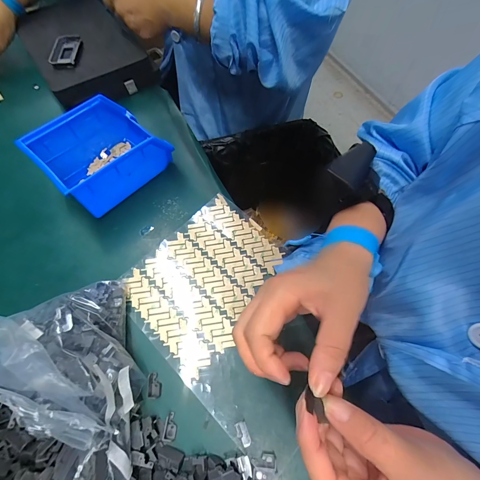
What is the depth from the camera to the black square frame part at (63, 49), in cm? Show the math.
Edges: (50, 53), (80, 53)
Actual size across the view ≈ 4.7 cm
Size in the image = 80 - 50 = 30 px
Focal length ≈ 270 px
Distance = focal length * actual size / size in the image = 270 * 4.7 / 30 = 42.3 cm
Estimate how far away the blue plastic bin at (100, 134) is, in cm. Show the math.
Edges: (61, 114), (135, 192)
Actual size across the view ≈ 13.6 cm
Size in the image = sqrt((135 - 61)^2 + (192 - 114)^2) = 108 px
Distance = focal length * actual size / size in the image = 270 * 13.6 / 108 = 34.0 cm
